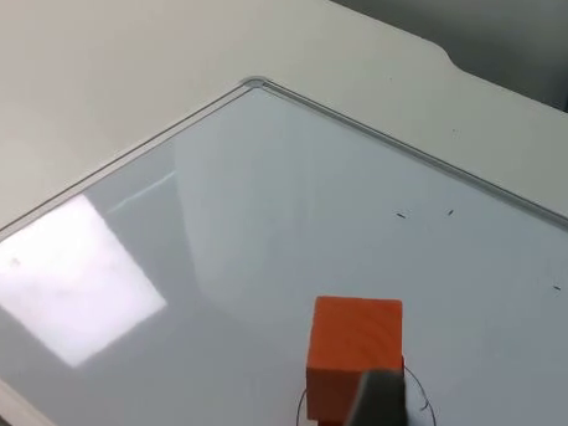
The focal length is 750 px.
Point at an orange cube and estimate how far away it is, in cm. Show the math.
Position in the image: (355, 335)
Edge pixels: (308, 359), (401, 359)
Apparent span = 401 - 308 = 93 px
Real span ≈ 4.8 cm
Depth = focal length · real span / apparent span = 750 · 4.8 / 93 = 38.7 cm
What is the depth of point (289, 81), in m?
0.781
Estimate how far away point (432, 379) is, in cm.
50.2
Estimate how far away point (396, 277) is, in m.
0.572
